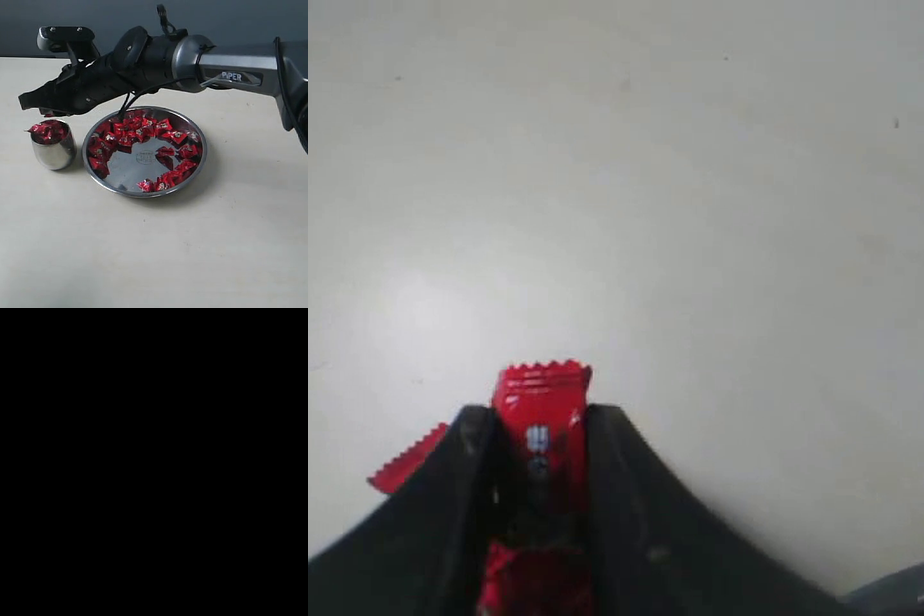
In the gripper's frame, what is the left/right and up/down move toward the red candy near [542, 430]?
0.0 centimetres to the left, 1.1 centimetres up
